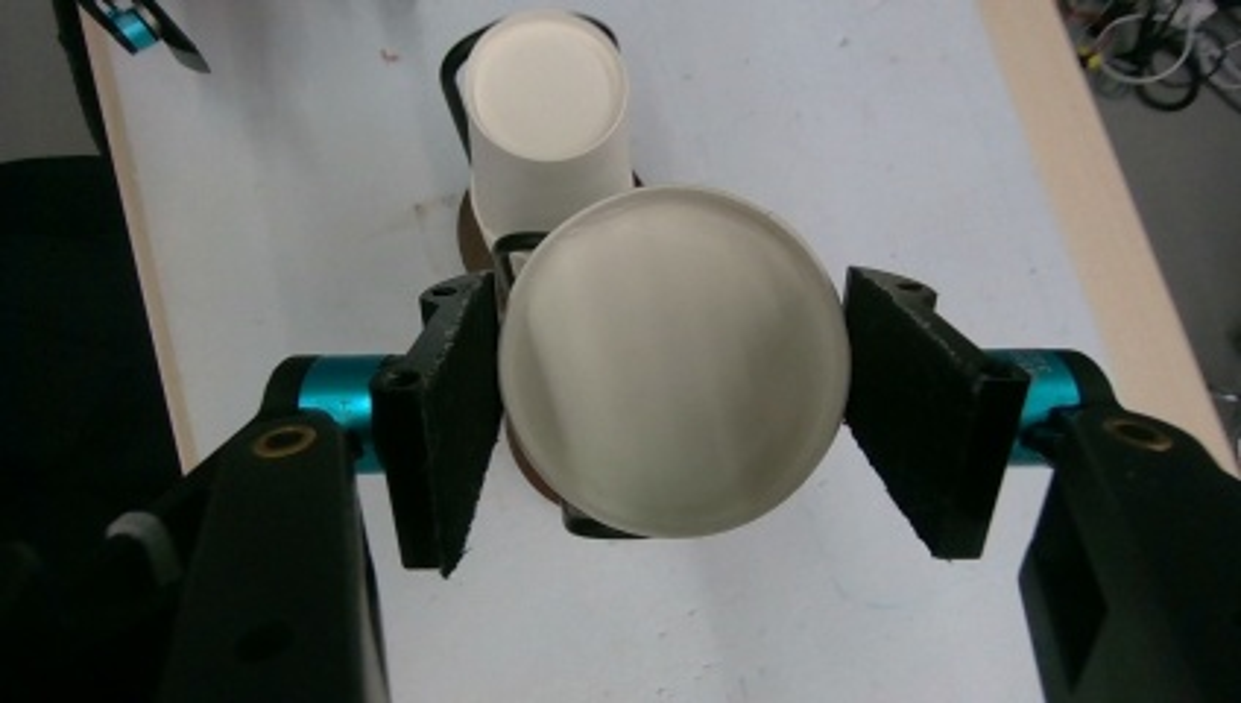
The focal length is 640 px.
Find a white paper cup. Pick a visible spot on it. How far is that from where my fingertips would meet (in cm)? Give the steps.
Where the fingertips would meet: pixel (670, 387), depth ≈ 11.2 cm
White paper cup: pixel (545, 92), depth ≈ 21.1 cm
Forward = object depth - fingertip depth = 21.1 - 11.2 = 9.9 cm
Right of the fingertips ≈ -3.3 cm
Down from the fingertips ≈ -9.2 cm
Straight-line distance = √(forward² + right² + down²) = √(9.9² + (-3.3)² + (-9.2)²) = 13.9 cm
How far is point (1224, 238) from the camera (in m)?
1.165
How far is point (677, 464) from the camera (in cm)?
10.3
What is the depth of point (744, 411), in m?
0.103
